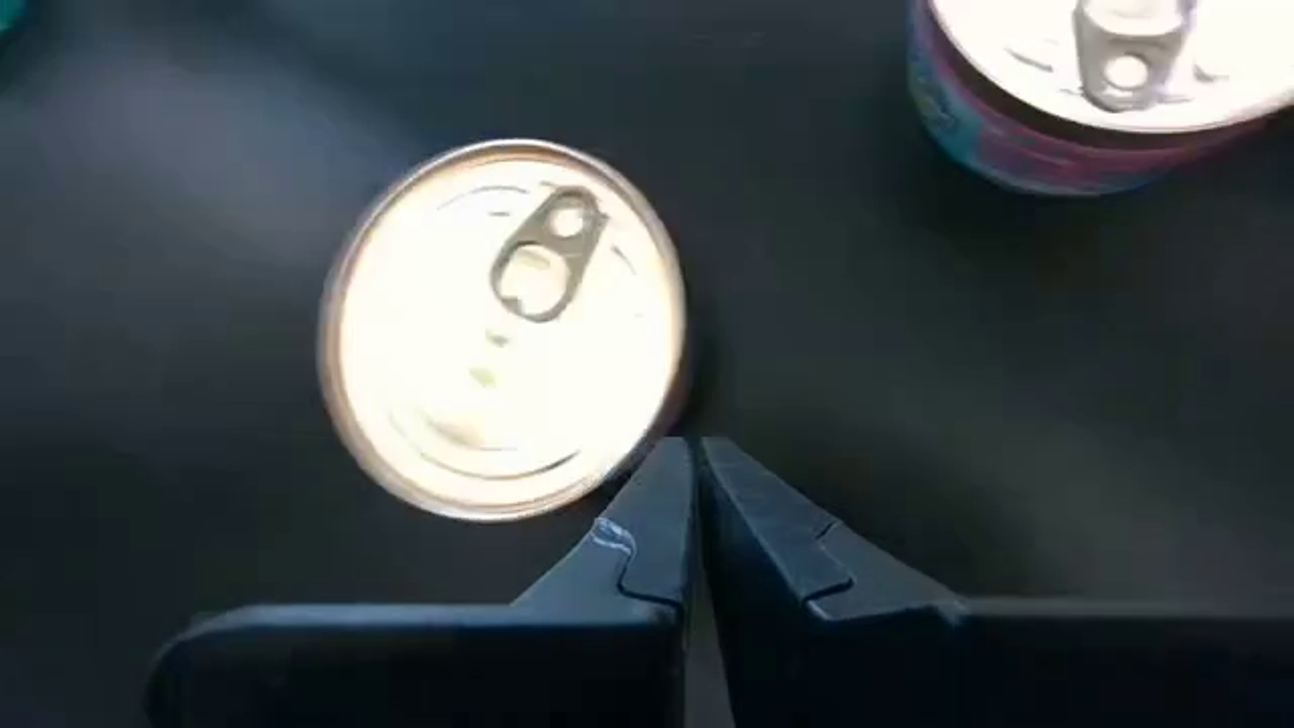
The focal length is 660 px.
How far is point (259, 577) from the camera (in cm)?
20.0
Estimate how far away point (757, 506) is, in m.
0.078
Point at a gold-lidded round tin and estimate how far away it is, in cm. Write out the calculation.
Position in the image: (506, 322)
Edges: (502, 140), (502, 518)
Size in the image = 518 − 140 = 378 px
Actual size ≈ 7.8 cm
Depth = focal length × actual size ÷ size in the image = 660 × 7.8 ÷ 378 = 13.6 cm
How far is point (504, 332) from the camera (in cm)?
13.9
